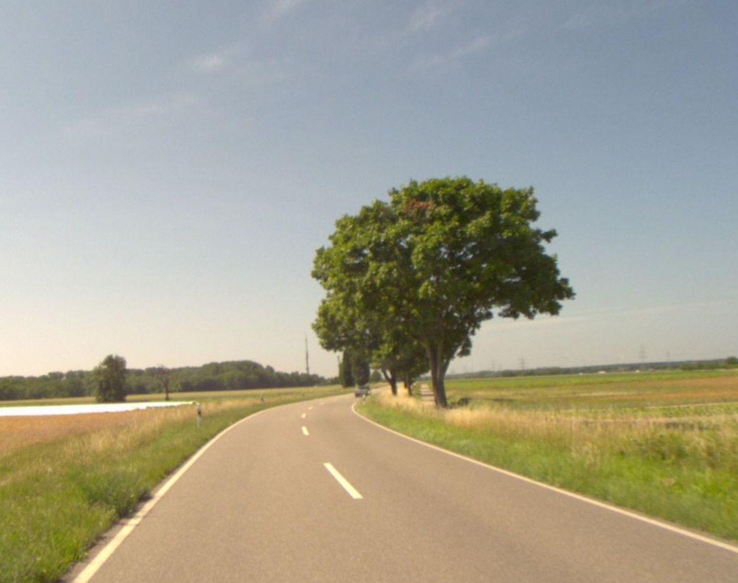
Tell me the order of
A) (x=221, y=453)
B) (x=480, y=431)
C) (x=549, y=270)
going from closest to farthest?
1. (x=221, y=453)
2. (x=480, y=431)
3. (x=549, y=270)

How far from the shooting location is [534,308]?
3086 cm

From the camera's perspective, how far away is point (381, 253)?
27105mm

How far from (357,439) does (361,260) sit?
10.8 m

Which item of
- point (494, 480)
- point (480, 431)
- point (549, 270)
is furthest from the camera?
point (549, 270)

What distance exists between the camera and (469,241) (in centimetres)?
2856

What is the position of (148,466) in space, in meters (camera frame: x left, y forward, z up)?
(4.42, 11.89, -3.47)

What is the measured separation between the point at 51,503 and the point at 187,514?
2590 millimetres

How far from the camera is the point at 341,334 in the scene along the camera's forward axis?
59.8 metres

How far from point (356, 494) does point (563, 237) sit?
21.5 meters

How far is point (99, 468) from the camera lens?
40.0 feet

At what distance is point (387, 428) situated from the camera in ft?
78.9

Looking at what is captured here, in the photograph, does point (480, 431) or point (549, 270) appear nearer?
point (480, 431)

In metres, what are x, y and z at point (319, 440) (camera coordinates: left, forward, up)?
(1.53, 18.80, -4.40)

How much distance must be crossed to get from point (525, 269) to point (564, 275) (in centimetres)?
284

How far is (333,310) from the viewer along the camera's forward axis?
187 ft

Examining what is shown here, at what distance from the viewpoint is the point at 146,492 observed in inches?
360

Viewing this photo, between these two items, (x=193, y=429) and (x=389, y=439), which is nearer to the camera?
(x=389, y=439)

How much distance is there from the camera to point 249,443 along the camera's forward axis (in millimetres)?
17579

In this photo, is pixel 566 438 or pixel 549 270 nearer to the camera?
pixel 566 438

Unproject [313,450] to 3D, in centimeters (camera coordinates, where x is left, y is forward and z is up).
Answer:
(144, 1584, -399)

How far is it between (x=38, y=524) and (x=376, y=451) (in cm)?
1002

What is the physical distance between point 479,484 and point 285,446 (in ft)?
24.0
